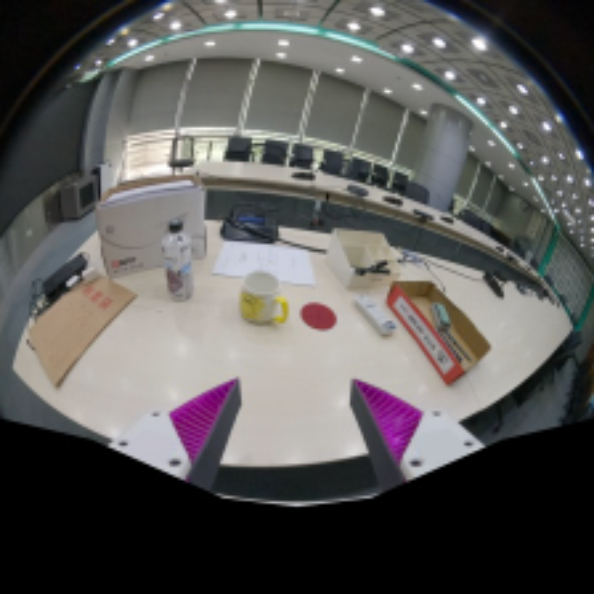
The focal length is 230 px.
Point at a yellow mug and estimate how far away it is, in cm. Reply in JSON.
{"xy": [261, 298], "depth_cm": 45.7}
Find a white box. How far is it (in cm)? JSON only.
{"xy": [133, 218], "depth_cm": 44.8}
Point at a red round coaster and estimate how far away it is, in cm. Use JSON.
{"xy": [319, 316], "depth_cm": 56.7}
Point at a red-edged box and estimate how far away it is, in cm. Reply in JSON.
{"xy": [468, 346], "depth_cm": 58.7}
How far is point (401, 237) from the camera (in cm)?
280.0
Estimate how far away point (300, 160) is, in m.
4.503
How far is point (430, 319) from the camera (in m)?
0.661
